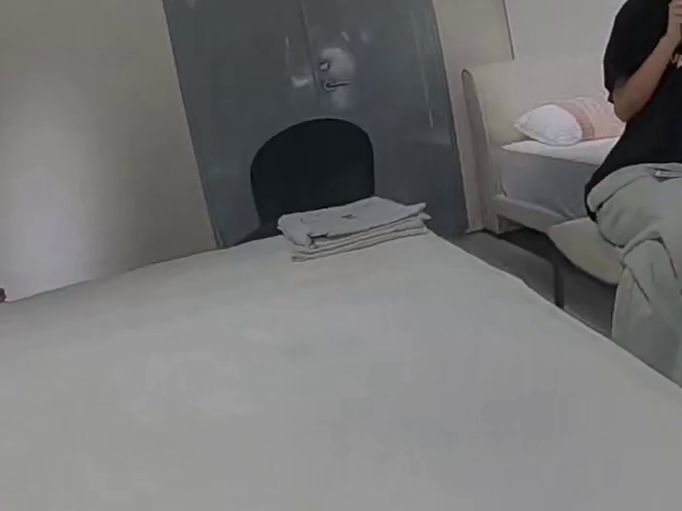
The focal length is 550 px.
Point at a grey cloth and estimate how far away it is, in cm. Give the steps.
Location: (342, 228)
Edges: (288, 239), (424, 211)
Apparent size = √((424 - 288)² + (239 - 211)²) = 139 px
Real size ≈ 29.8 cm
Depth = focal length × real size / apparent size = 550 × 29.8 / 139 = 117.9 cm
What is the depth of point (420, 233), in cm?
116.0
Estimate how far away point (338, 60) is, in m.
2.776
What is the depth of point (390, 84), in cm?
284.5
